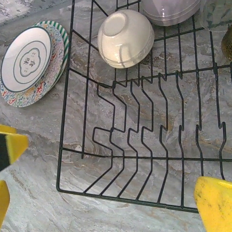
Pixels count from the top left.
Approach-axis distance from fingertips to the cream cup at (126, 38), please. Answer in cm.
29.2 cm

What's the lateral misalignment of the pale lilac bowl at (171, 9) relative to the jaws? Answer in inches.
5.0 in right

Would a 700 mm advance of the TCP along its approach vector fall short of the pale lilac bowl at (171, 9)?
no

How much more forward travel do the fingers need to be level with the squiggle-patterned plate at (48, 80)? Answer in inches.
16.6 in

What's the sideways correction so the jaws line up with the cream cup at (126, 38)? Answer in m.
0.048 m right

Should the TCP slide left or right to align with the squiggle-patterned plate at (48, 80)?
left

